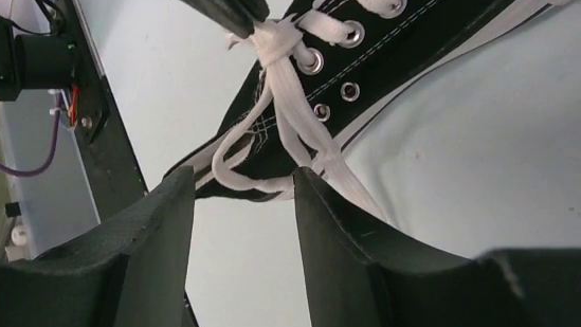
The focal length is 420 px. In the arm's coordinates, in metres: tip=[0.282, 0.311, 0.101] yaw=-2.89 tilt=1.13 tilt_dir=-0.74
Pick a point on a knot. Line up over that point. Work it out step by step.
Knot: at (274, 38)
Spot straight below the gripper: (373, 156)
Error right in the image ≈ 0.012 m, after correcting for the viewing angle (in raw pixels, the point is left of the landing spot)
Error up in the image ≈ 0.047 m
Image right, in the arm's axes = (cos(yaw), sin(yaw)) = (cos(-2.89), sin(-2.89)) = (-0.969, -0.249)
Image up, in the arm's axes = (-sin(yaw), cos(yaw)) = (0.249, -0.969)
Move = error right × image right + error up × image up = 0.012 × (-0.969, -0.249) + 0.047 × (0.249, -0.969) = (0.000, -0.049) m
Goal = tip + move = (0.282, 0.311) + (0.000, -0.049) = (0.282, 0.262) m
Length of the move = √(0.000² + (-0.049)²) = 0.049 m
Lined up before the move (within 0.02 m)? 0.049 ≥ 0.02, so no
